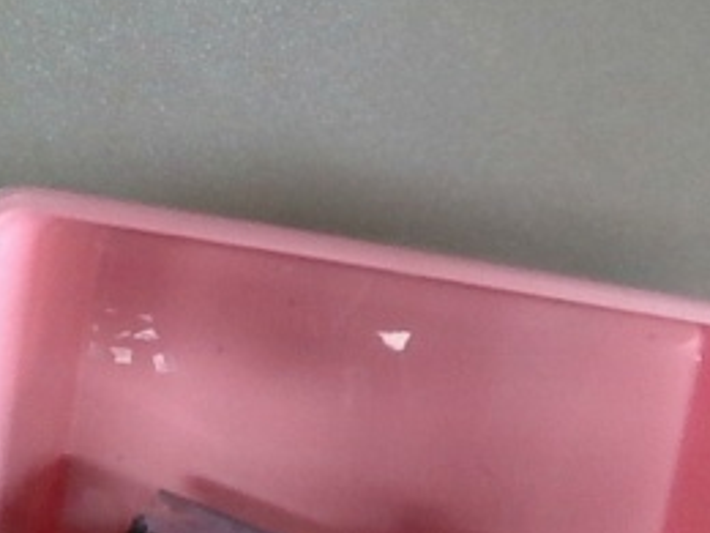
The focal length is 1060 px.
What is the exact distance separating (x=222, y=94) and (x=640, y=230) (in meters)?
0.090

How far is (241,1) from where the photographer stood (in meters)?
0.207

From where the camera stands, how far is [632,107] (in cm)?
21.8

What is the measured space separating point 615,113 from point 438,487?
0.085m

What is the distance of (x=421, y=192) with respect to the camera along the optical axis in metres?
0.216

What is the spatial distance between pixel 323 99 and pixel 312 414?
64 millimetres

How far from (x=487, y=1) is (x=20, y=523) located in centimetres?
13.3

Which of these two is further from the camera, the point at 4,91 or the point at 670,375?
the point at 670,375

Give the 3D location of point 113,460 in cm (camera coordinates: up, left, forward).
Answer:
(-4.0, 5.0, 21.5)

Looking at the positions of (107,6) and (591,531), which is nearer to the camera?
(107,6)

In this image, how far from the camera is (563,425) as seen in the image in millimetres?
224

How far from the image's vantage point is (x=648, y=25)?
0.216m

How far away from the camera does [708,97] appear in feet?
0.718

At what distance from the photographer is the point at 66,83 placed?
0.205m

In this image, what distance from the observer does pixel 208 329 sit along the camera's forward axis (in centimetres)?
21.4

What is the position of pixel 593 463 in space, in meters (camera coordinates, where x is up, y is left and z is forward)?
(-0.041, -0.050, 0.226)

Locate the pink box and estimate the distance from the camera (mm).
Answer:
(492, 411), 222 mm
